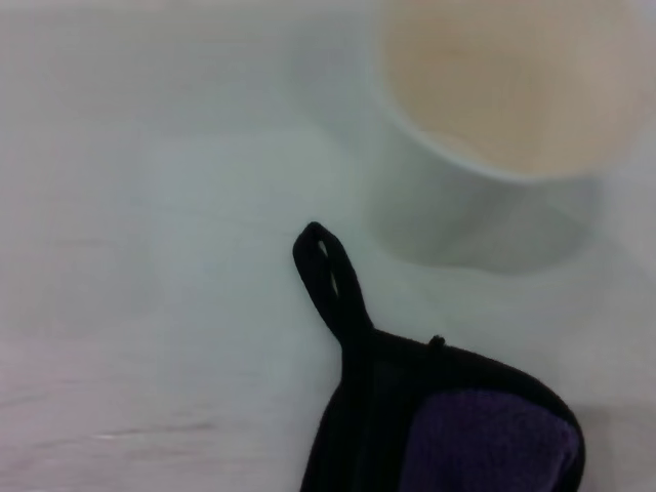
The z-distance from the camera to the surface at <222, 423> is 22 cm.
